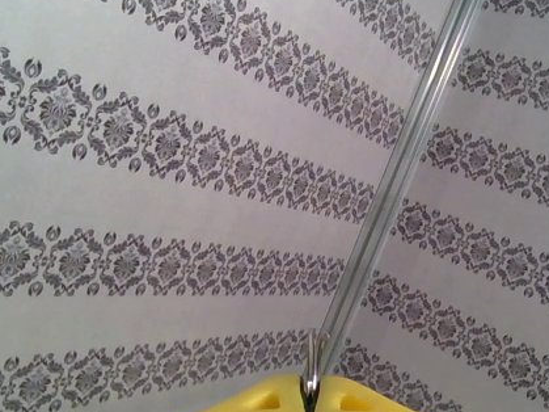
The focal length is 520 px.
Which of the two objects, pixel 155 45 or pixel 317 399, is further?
pixel 155 45

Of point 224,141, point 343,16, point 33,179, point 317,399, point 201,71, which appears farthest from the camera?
point 343,16

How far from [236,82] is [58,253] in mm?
256

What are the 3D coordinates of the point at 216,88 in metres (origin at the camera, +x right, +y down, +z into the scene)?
(-0.061, -0.125, 0.559)

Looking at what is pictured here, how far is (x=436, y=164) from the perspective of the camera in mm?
849

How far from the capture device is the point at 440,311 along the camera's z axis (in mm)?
812

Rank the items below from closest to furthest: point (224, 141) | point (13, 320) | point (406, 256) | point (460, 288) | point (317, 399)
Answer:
point (317, 399) → point (13, 320) → point (224, 141) → point (460, 288) → point (406, 256)

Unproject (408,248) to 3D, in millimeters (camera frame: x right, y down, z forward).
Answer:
(227, 72, 860)

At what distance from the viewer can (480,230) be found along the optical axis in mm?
790

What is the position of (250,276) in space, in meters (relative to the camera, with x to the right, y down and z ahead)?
(-0.032, 0.097, 0.714)

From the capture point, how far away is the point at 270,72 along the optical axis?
60.7 cm

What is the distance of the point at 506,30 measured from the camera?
806mm

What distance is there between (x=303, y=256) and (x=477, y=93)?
1.270ft

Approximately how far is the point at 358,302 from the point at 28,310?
22.17 inches

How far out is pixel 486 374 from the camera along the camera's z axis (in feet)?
2.477

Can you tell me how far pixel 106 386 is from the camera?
0.590 meters

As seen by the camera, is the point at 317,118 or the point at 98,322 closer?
the point at 98,322

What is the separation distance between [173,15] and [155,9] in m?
0.020

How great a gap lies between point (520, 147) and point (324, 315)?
0.426 meters

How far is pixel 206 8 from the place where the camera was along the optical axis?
51.4 centimetres

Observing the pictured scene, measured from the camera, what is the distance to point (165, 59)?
503 mm

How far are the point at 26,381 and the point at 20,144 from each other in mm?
237

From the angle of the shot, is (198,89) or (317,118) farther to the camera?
(317,118)
